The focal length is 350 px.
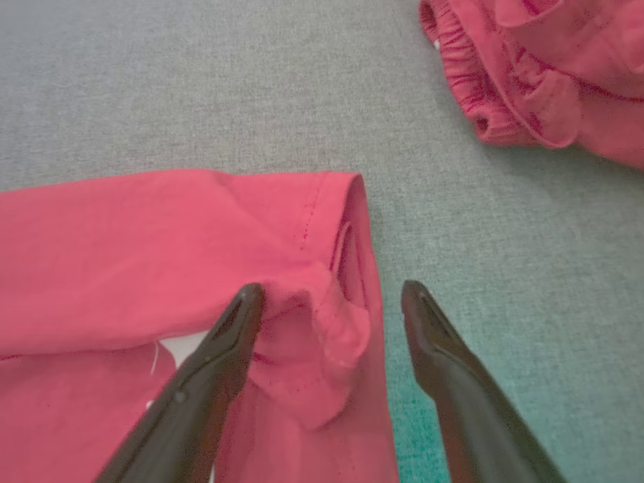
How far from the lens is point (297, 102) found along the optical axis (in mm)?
172

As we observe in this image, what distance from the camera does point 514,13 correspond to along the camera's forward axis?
120 mm

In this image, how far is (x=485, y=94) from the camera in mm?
149

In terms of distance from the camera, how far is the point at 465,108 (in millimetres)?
151

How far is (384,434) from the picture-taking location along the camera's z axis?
0.107 m

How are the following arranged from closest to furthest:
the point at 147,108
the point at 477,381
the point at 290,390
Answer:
the point at 477,381, the point at 290,390, the point at 147,108

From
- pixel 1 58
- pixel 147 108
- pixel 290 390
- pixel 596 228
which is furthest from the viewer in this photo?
pixel 1 58

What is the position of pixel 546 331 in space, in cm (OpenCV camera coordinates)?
(8.2, 3.3, 12.2)

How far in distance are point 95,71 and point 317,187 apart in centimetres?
15.5

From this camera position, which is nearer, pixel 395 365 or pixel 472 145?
pixel 395 365

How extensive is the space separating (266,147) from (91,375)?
115 mm

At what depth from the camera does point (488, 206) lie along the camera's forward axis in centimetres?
14.3

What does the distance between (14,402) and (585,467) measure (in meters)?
0.197

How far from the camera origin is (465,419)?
0.208 feet

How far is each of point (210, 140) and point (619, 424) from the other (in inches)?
7.68

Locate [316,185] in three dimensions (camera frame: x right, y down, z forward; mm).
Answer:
(-2, -21, 133)

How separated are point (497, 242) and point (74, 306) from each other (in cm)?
15.9

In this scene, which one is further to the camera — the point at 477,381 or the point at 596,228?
the point at 596,228

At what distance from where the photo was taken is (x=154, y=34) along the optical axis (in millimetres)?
207

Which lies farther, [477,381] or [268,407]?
[268,407]

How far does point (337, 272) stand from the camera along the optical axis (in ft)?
0.380

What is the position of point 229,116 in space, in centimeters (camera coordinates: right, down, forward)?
(-4.4, -6.0, 17.0)

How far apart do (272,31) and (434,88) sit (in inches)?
3.83
